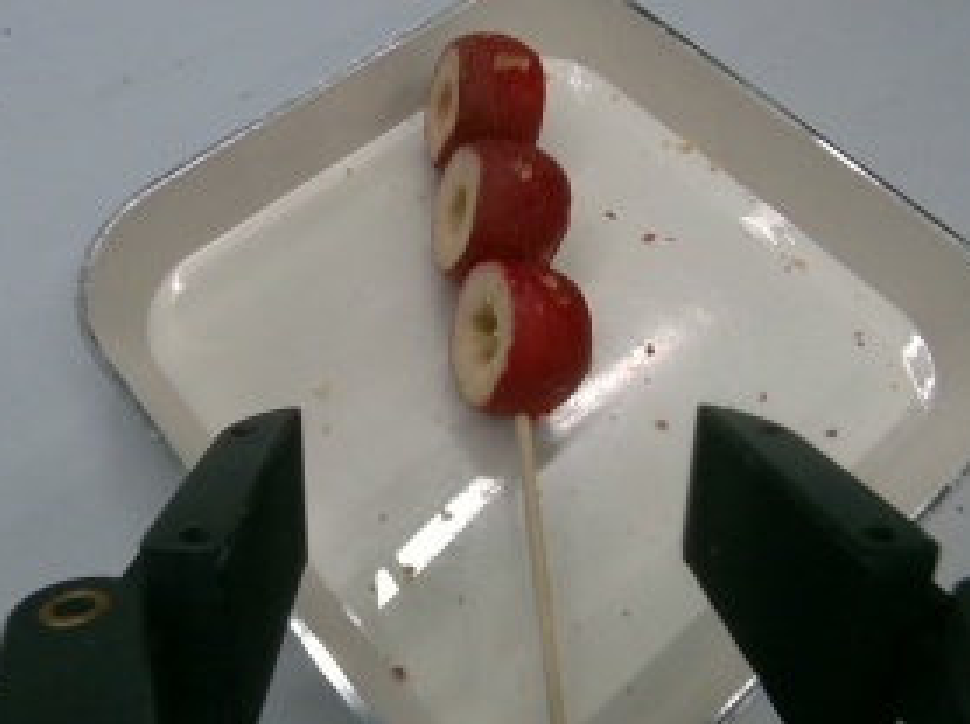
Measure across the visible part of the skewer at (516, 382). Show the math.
Physical size ~ 2.3 cm
Edge pixels: (464, 391), (582, 373)
Apparent size = sqrt((582 - 464)**2 + (391 - 373)**2) = 119 px
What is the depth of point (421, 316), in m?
0.17
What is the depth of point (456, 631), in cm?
13.9
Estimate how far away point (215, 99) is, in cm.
19.8
